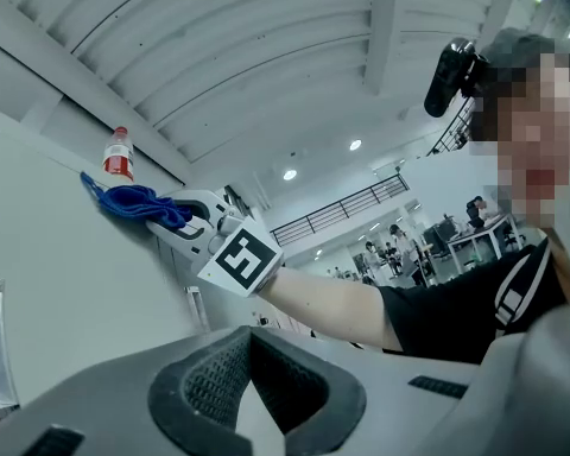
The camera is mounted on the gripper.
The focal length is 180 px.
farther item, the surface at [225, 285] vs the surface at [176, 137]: The surface at [176, 137]
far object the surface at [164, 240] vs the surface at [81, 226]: The surface at [164, 240]
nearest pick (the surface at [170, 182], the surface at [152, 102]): The surface at [152, 102]
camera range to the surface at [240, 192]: 524.8 cm
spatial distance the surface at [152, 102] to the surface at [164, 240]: 123.2 cm
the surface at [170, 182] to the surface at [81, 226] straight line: 133.7 cm
